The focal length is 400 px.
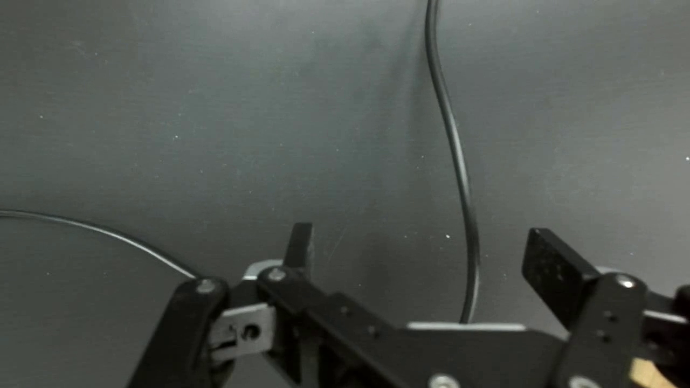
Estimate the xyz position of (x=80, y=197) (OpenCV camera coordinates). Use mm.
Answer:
(-178, 1, 264)

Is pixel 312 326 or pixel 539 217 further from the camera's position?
pixel 539 217

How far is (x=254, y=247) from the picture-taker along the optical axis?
0.851 ft

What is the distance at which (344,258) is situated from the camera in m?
0.25

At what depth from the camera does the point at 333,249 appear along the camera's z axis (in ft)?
0.83

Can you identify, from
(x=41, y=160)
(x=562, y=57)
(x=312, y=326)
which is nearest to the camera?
(x=312, y=326)

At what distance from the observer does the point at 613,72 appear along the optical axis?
21.5cm

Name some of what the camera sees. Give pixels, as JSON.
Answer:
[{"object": "cable", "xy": [460, 162]}]

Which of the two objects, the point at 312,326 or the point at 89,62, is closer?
the point at 312,326

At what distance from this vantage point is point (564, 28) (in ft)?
0.70

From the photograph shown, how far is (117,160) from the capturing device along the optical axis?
256mm

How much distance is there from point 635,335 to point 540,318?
180 mm

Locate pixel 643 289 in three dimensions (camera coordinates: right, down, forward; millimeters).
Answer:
(84, 27, 113)

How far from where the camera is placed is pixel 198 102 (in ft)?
0.79

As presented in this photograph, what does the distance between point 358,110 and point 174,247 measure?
15.2 centimetres

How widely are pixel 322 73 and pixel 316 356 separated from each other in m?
0.17

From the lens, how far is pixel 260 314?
11.2cm

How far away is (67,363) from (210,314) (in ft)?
0.93
